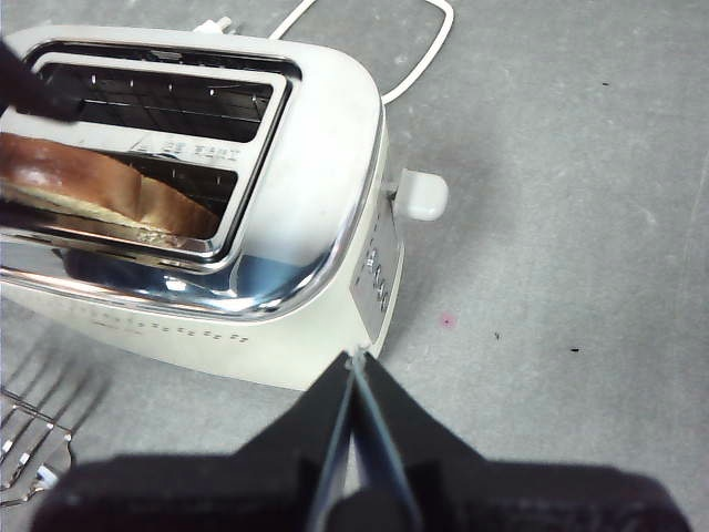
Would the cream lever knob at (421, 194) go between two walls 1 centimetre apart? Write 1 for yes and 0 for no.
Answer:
0
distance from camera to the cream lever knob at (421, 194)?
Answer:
It's roughly 27.2 centimetres from the lens.
